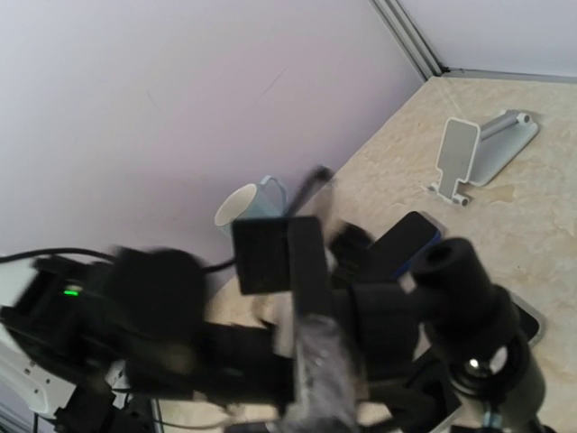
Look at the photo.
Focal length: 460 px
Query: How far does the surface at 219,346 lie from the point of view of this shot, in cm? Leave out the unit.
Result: 28.6
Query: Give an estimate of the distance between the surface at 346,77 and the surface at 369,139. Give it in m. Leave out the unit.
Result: 0.123
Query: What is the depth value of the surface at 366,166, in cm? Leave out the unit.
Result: 72.3
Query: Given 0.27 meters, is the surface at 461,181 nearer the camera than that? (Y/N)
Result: N.
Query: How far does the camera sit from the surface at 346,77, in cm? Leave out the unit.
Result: 78.6
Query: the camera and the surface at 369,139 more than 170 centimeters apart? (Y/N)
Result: N.
